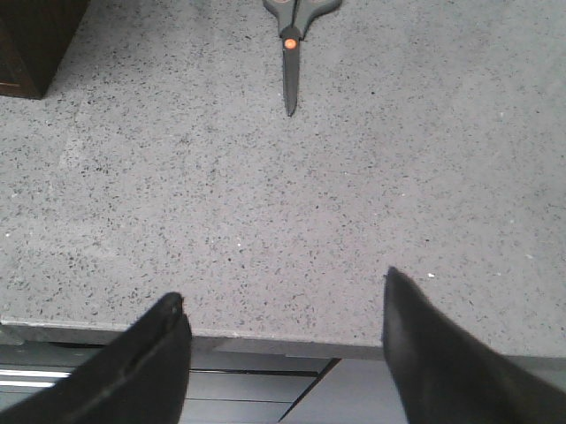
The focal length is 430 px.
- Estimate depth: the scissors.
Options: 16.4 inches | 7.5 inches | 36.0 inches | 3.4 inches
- 16.4 inches
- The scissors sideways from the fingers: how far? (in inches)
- right 0.4 inches
